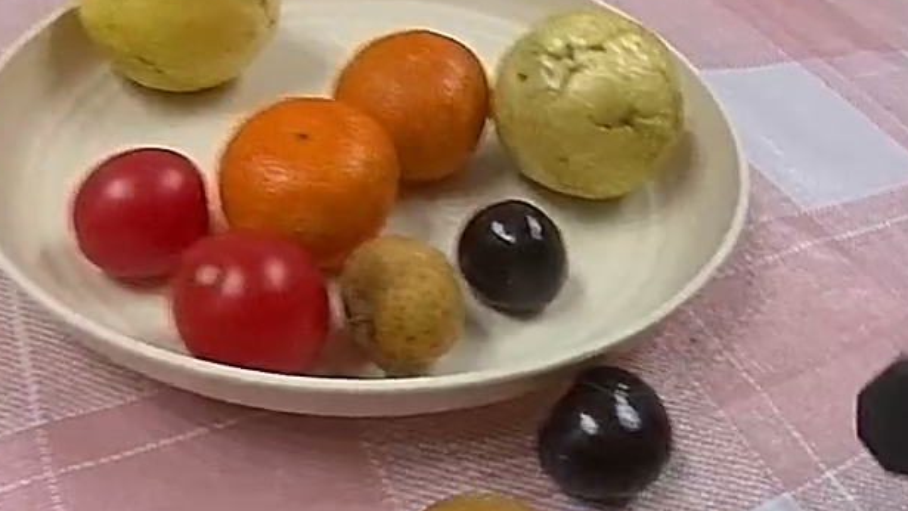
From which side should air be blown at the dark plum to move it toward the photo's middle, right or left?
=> right
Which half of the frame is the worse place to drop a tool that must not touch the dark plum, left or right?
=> right
